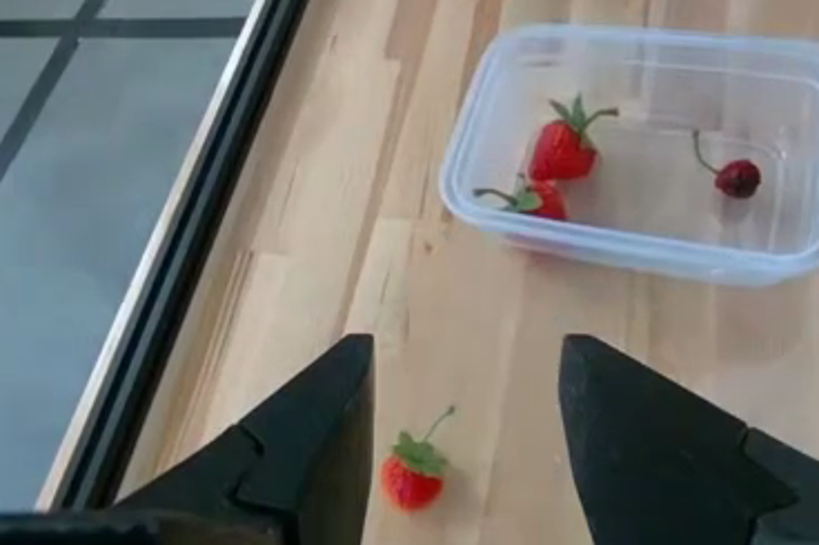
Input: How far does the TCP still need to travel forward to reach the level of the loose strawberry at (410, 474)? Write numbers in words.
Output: one hundred sixty-five millimetres
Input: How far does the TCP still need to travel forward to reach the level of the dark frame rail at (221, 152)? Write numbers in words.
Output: three hundred thirty-seven millimetres
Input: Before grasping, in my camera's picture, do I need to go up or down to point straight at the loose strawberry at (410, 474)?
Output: down
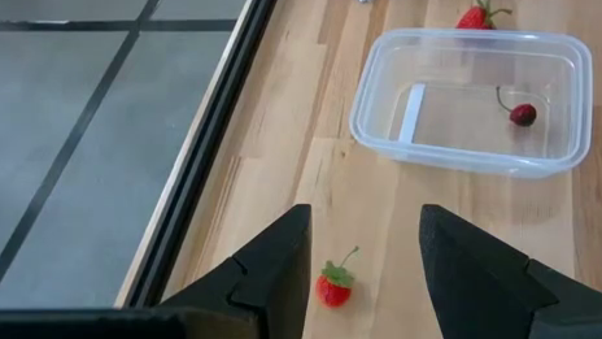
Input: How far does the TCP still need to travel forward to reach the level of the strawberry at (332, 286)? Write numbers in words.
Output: one hundred sixty-six millimetres
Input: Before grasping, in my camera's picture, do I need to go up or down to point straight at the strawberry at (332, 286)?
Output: down
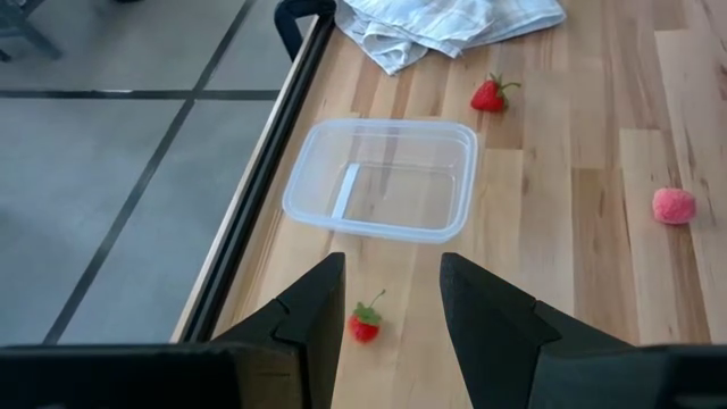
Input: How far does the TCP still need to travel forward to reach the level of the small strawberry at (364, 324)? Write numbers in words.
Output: one hundred sixty-six millimetres
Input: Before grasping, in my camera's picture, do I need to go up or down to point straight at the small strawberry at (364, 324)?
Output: down
